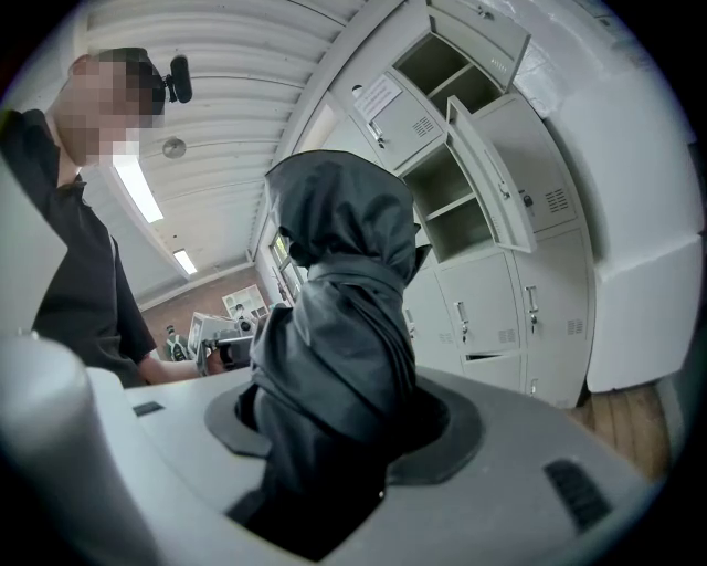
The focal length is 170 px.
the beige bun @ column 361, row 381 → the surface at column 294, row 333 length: Not found
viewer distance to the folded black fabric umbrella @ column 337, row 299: 8.6 centimetres
